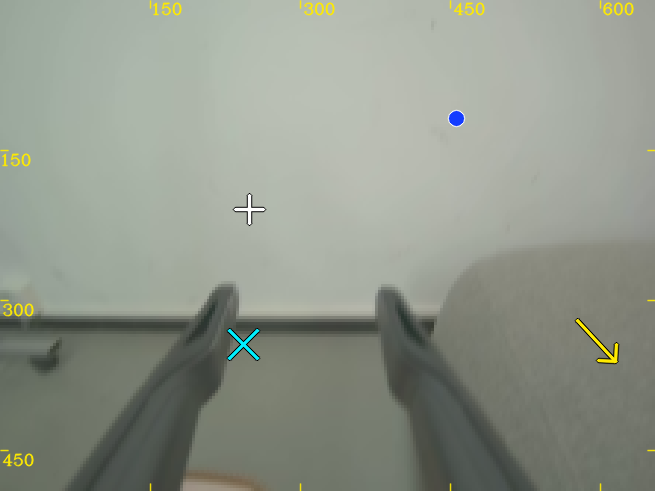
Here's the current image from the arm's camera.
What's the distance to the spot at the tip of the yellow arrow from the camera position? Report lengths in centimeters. 26cm
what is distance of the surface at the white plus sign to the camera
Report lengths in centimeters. 71cm
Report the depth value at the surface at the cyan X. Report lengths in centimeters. 82cm
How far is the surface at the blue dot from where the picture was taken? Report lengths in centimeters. 60cm
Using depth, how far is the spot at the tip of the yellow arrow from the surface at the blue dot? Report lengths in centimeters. 45cm
